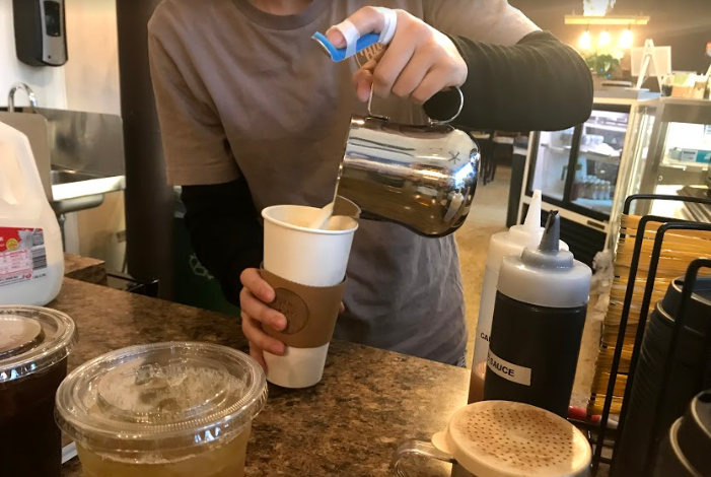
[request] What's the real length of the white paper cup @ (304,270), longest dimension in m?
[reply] Maybe 0.138 metres.
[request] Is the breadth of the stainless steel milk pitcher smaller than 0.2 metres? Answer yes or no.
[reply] yes
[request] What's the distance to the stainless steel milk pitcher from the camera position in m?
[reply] It's roughly 0.619 metres from the lens.
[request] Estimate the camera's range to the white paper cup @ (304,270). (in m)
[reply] Close to 0.614 metres.
